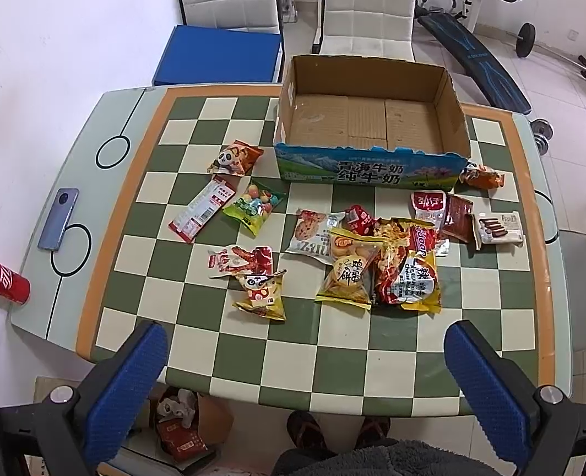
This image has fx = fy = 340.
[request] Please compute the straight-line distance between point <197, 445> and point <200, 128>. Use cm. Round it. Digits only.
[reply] 90
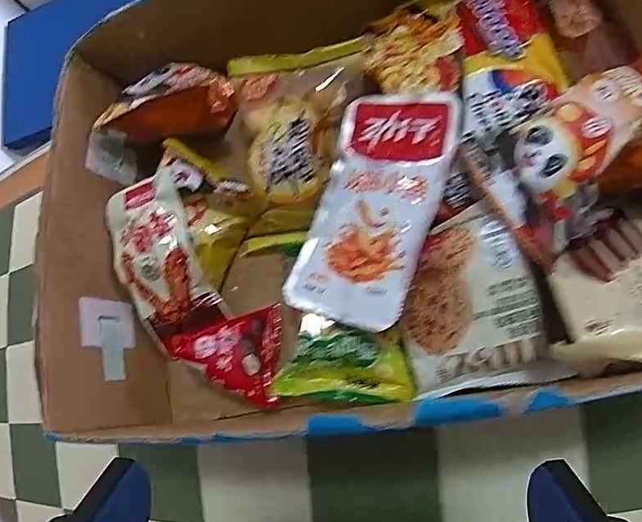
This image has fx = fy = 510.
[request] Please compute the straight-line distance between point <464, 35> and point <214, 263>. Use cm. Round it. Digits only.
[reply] 19
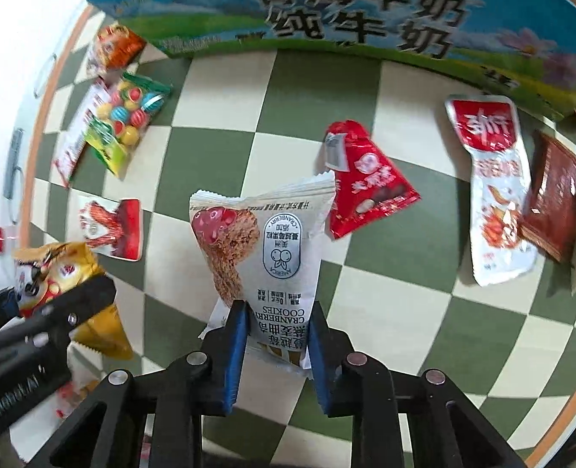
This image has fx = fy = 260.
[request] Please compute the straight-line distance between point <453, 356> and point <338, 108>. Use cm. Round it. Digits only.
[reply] 20
